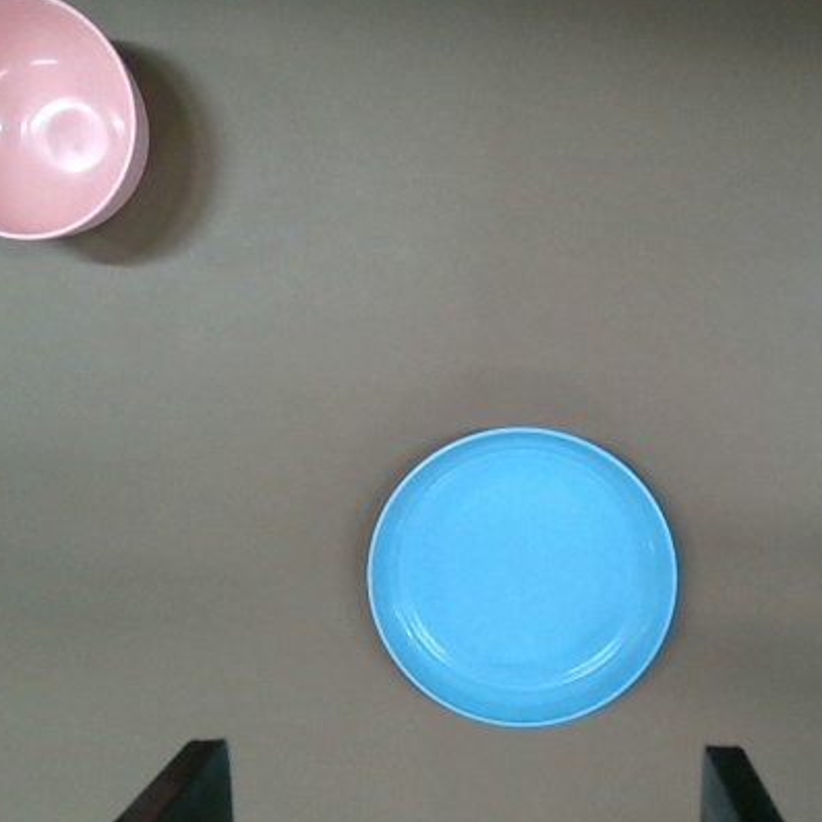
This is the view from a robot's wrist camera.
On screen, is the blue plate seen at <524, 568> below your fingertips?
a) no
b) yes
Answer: a
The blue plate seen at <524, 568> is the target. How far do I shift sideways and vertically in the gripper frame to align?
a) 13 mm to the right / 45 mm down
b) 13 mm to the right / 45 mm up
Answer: a
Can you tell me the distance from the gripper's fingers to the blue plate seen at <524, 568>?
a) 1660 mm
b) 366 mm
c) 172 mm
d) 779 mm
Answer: b
